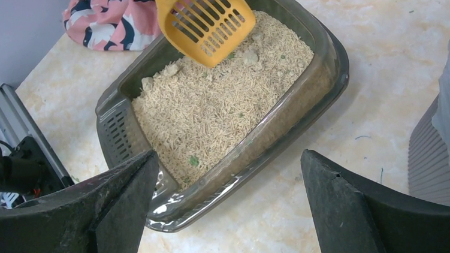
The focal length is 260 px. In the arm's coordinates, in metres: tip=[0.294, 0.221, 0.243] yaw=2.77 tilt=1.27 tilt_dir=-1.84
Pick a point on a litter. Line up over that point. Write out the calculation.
Litter: pixel (218, 105)
Spot straight below the gripper: (285, 195)
Offset right in the picture: about -0.094 m
Offset up in the picture: about 0.139 m
Picture right, in the arm's axes = (cos(yaw), sin(yaw)) = (cos(2.77), sin(2.77)) = (-0.932, 0.363)
Picture up, in the arm's axes = (-sin(yaw), cos(yaw)) = (-0.363, -0.932)
Move = offset right * picture right + offset up * picture up = -0.094 * (-0.932, 0.363) + 0.139 * (-0.363, -0.932) = (0.037, -0.164) m
Goal = tip + move = (0.294, 0.221) + (0.037, -0.164) = (0.331, 0.057) m
Distance to move = sqrt(0.037^2 + (-0.164)^2) = 0.168 m
Lined up before the move (within 0.02 m)? 0.168 >= 0.02, so no
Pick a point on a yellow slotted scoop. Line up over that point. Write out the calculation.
Yellow slotted scoop: pixel (203, 18)
Spot straight below the gripper: (285, 195)
Offset right in the picture: about -0.077 m
Offset up in the picture: about 0.217 m
Picture right, in the arm's axes = (cos(yaw), sin(yaw)) = (cos(2.77), sin(2.77)) = (-0.932, 0.363)
Picture up, in the arm's axes = (-sin(yaw), cos(yaw)) = (-0.363, -0.932)
Move = offset right * picture right + offset up * picture up = -0.077 * (-0.932, 0.363) + 0.217 * (-0.363, -0.932) = (-0.007, -0.230) m
Goal = tip + move = (0.294, 0.221) + (-0.007, -0.230) = (0.287, -0.009) m
Distance to move = sqrt((-0.007)^2 + (-0.230)^2) = 0.230 m
Lined up before the move (within 0.02 m)? 0.230 >= 0.02, so no
